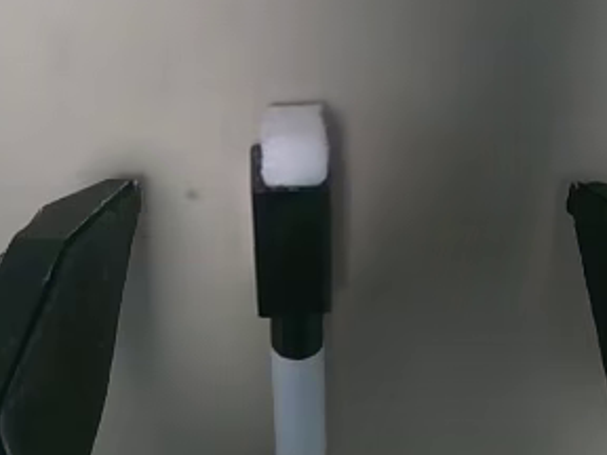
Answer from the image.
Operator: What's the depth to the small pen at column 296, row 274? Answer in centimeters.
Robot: Looks like 11.5cm.
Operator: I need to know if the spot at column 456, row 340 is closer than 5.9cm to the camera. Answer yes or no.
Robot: no
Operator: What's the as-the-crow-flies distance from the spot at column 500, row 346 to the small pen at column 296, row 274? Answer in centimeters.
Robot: About 4.3cm.
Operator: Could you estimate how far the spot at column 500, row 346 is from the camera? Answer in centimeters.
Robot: Roughly 14.0cm from the viewpoint.
